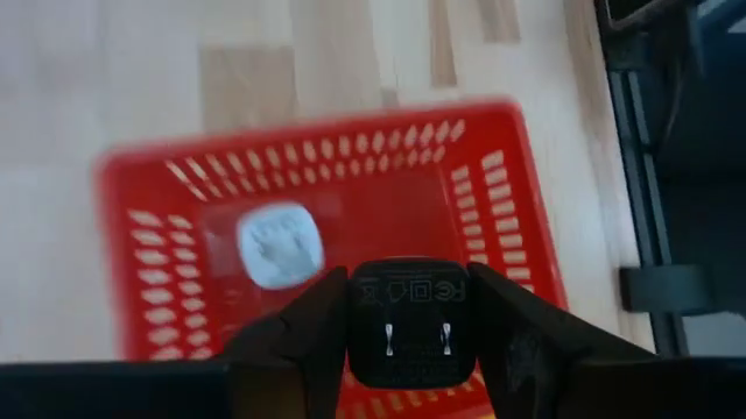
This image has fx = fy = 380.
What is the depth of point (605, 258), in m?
0.213
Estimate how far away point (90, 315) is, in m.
0.165
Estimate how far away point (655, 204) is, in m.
0.223
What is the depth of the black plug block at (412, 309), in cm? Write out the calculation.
Physical size ≈ 3.2 cm
Endpoints: (412, 257), (412, 389)
Apparent size = 389 - 257 = 132 px
Distance from the camera = focal length × physical size / apparent size = 380 × 3.2 / 132 = 9.2 cm
